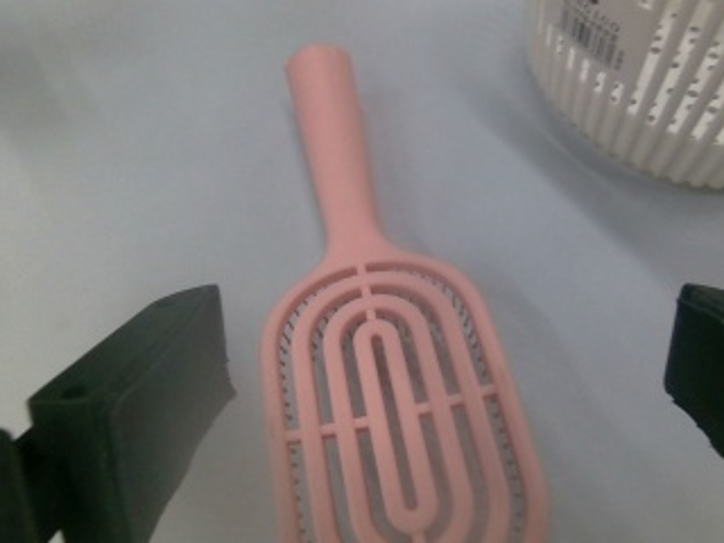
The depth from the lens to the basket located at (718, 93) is 0.144 m.
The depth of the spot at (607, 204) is 0.192 m.
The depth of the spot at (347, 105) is 0.202 m.
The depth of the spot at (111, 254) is 0.229 m.
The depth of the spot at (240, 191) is 0.231 m.
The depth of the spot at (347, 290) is 0.167 m.
